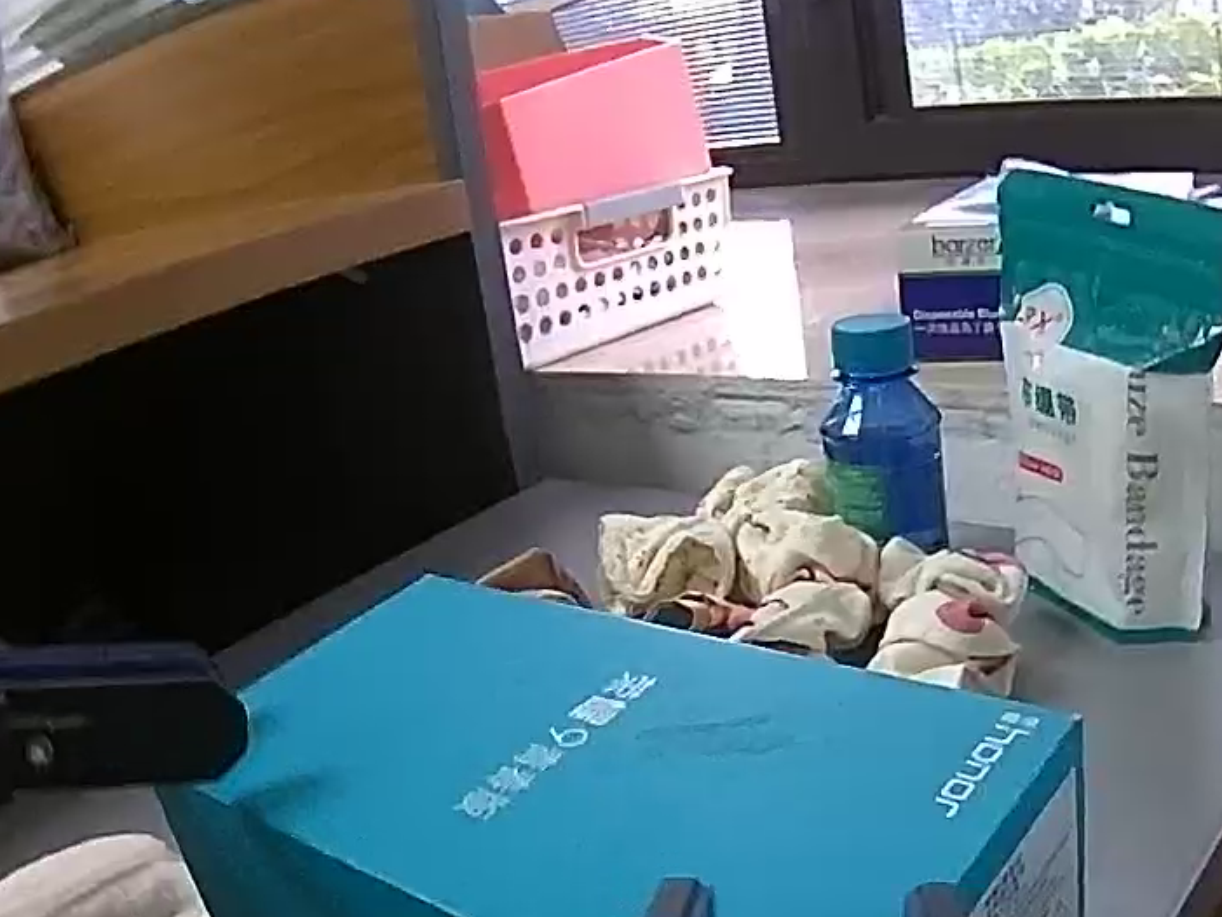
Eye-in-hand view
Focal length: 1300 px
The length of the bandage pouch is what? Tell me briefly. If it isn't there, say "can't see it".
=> 0.141 m or so.
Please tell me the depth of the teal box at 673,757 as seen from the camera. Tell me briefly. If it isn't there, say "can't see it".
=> That's 0.198 m.
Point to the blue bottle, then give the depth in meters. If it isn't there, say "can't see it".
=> 886,447, 0.446 m
